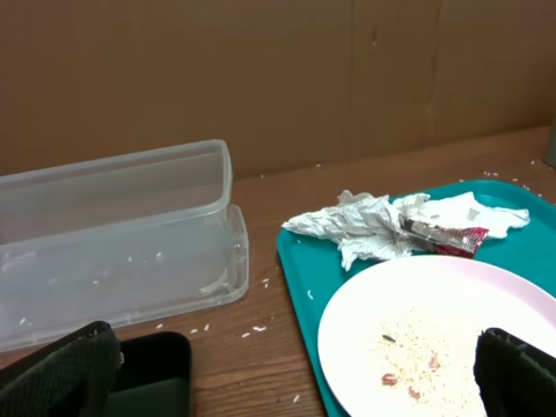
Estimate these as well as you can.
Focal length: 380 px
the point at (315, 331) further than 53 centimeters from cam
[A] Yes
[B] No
B

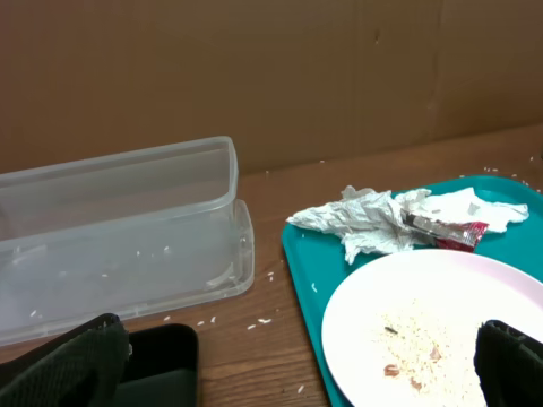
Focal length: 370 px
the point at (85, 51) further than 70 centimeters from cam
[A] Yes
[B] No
B

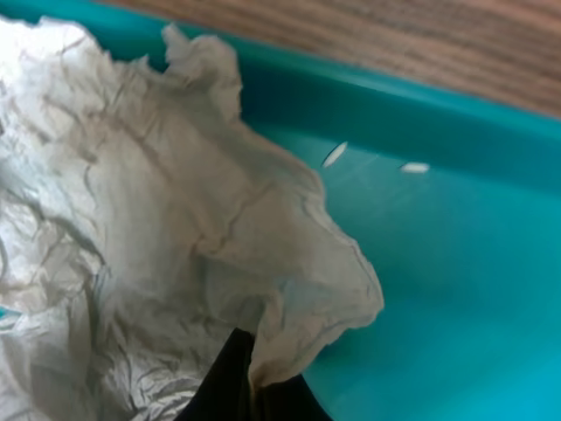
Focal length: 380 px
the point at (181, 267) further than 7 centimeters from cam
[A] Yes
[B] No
A

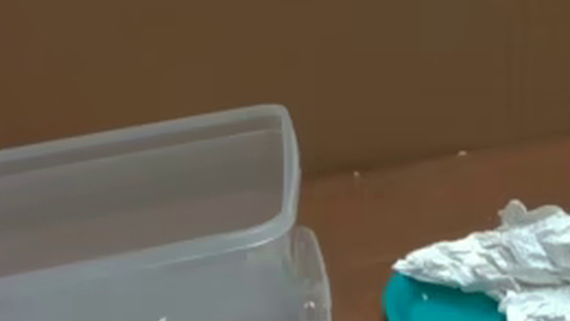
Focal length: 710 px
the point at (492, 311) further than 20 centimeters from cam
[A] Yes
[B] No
A

